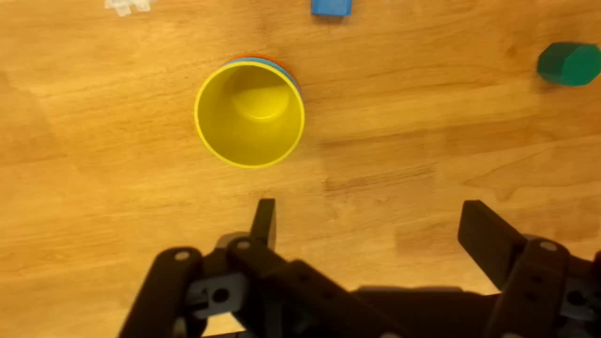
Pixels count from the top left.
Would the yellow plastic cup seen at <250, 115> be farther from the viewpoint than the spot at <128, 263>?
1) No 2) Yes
1
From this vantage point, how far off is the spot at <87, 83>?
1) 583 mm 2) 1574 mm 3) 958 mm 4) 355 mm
4
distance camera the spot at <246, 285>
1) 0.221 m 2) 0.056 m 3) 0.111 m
3
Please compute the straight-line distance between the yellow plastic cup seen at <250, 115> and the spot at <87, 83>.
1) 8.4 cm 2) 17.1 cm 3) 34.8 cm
2
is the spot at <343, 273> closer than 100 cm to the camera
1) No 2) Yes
2
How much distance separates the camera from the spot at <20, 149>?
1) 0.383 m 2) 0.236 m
1
